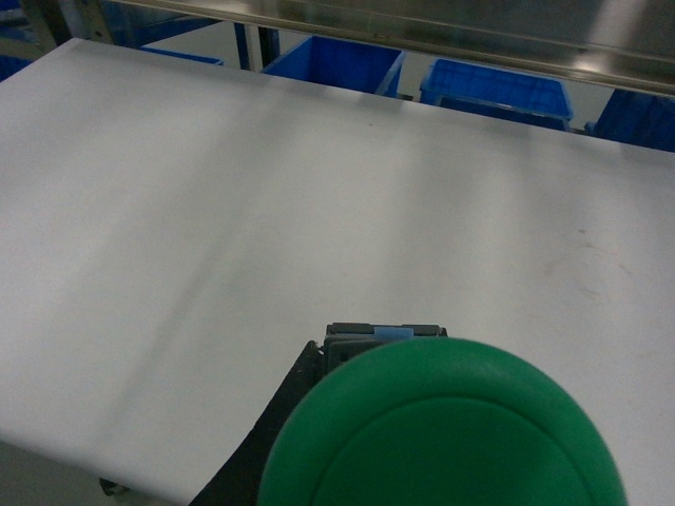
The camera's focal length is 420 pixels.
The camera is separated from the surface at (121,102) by 53.5 centimeters.
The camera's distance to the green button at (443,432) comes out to 6.4 centimeters.
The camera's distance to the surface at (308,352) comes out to 9.8 centimeters.
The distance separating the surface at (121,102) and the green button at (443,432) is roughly 60.4 centimeters.
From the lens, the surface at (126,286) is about 35.1 centimeters away.
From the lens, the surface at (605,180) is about 46.1 centimeters away.
